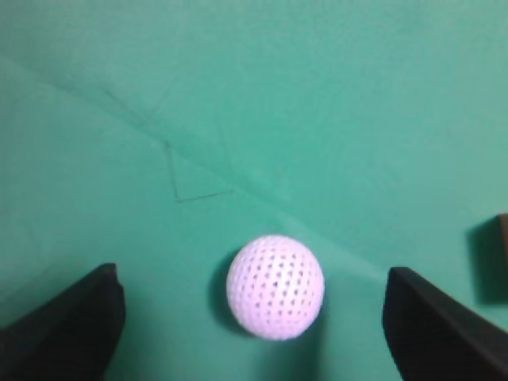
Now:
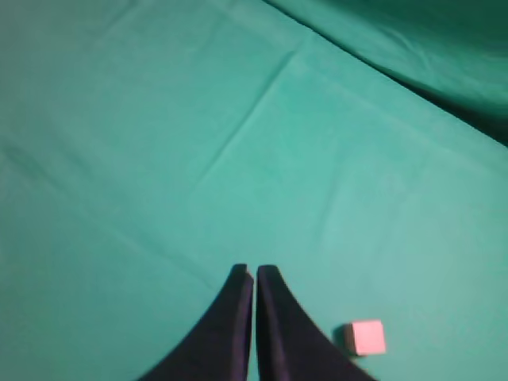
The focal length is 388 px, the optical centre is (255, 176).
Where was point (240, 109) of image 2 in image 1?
out of view
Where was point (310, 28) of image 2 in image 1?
out of view
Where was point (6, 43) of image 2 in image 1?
out of view
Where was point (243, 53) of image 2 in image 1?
out of view
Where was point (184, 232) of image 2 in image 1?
[122, 73]
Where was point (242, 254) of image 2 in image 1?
[236, 102]
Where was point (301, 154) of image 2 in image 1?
out of view
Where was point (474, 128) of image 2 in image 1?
out of view
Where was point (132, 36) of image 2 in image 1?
out of view
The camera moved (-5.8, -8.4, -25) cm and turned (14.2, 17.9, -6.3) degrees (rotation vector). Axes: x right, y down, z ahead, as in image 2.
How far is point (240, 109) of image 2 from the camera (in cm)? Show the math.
Same point in image 1: out of view, so can't triangulate
Depth ≈ 51.4 cm
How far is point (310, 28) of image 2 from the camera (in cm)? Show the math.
Same point in image 1: out of view, so can't triangulate
Depth ≈ 56.6 cm
